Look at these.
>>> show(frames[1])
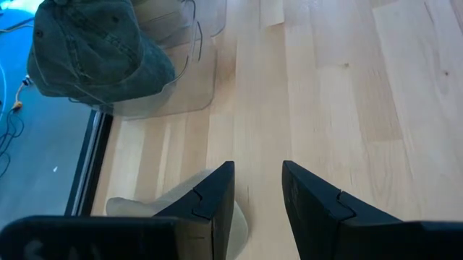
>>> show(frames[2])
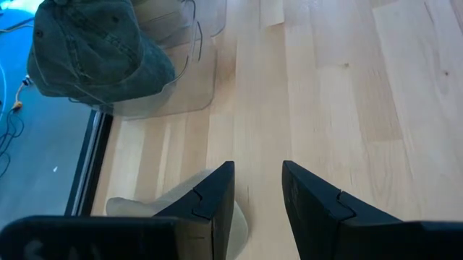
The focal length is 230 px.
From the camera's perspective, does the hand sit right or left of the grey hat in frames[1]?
Right
